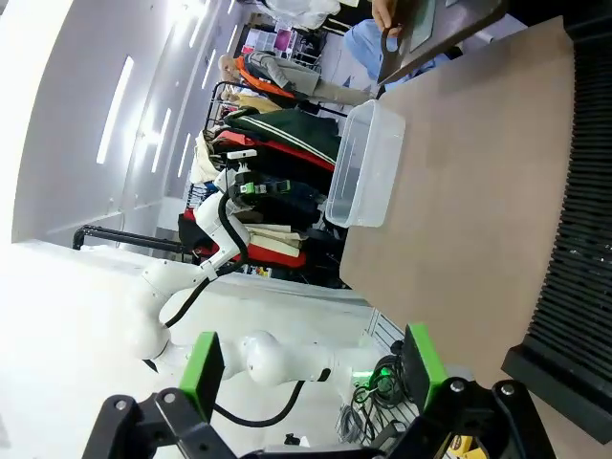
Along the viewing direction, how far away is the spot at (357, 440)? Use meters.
About 0.924 m
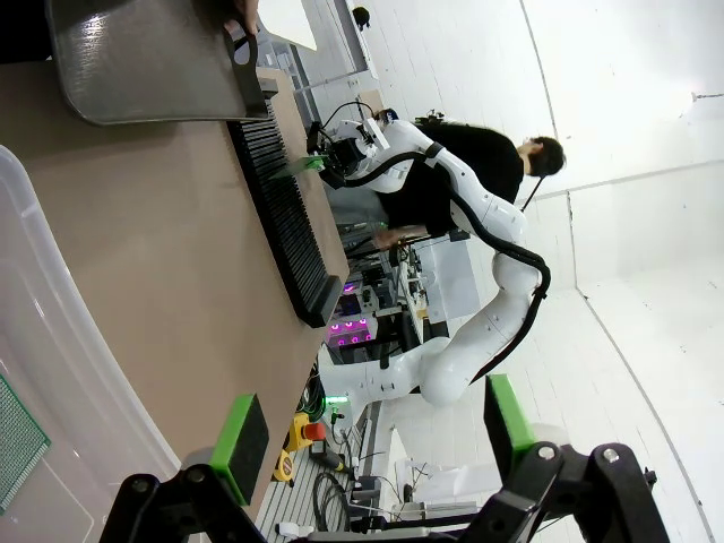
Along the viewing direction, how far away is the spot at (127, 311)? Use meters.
About 0.359 m
